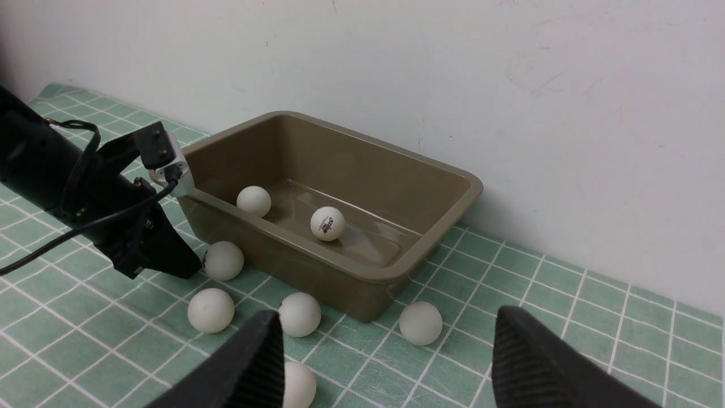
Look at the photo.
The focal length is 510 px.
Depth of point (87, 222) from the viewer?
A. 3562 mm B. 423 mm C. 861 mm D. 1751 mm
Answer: B
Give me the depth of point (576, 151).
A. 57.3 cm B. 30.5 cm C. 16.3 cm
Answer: A
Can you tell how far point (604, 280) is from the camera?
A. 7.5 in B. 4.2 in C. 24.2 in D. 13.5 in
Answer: C
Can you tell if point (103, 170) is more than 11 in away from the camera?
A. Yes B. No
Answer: A
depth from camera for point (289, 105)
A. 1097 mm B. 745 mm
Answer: B
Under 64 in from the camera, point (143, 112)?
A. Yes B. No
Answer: A
